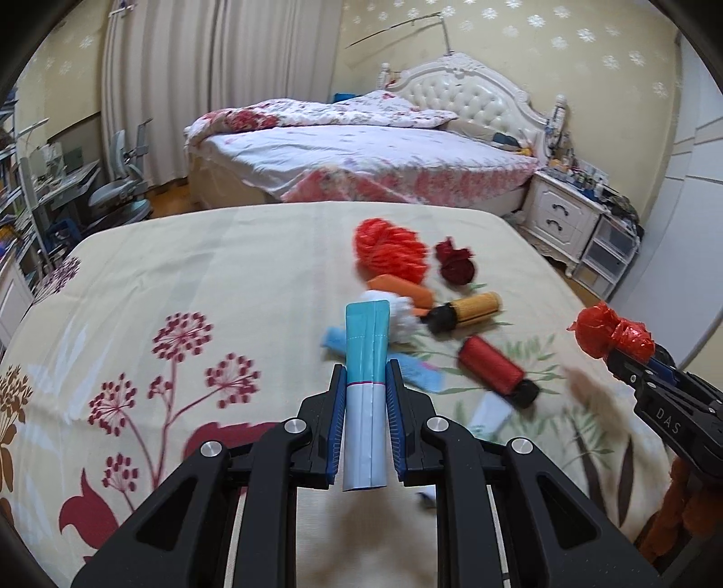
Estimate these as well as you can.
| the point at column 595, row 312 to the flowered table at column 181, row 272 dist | 376 millimeters. |
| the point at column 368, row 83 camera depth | 2357 millimeters. |
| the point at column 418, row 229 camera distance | 350 millimeters. |
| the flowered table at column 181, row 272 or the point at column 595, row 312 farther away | The flowered table at column 181, row 272. |
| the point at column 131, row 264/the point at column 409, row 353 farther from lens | The point at column 131, row 264. |
